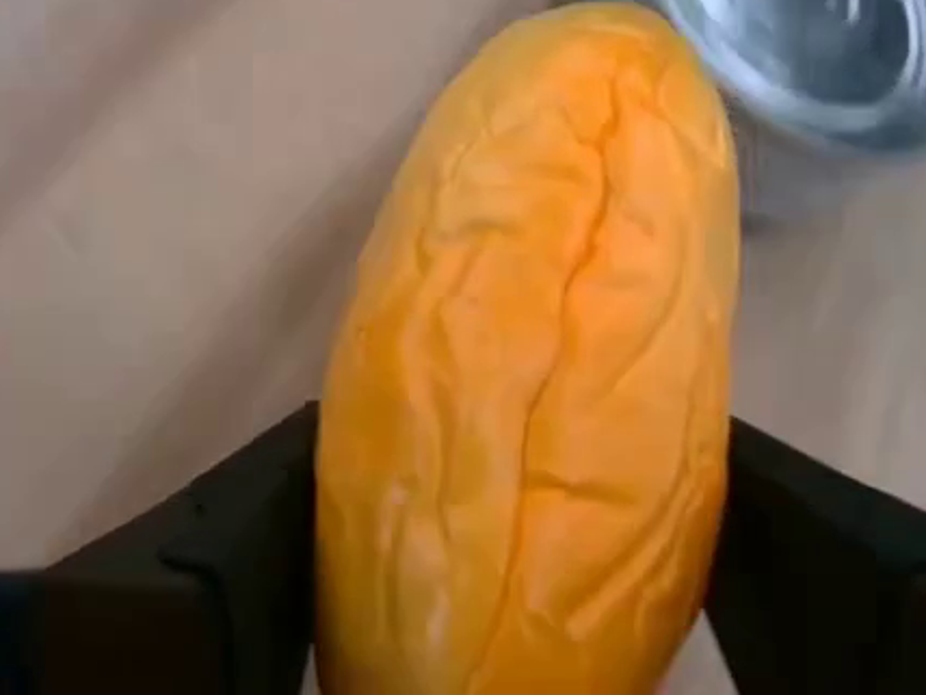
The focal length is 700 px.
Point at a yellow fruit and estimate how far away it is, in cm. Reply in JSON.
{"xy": [520, 457], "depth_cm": 6.9}
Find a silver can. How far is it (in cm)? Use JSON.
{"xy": [818, 3], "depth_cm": 13.7}
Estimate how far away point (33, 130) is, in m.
0.118
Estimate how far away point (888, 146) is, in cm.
13.2
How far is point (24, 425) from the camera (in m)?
0.105
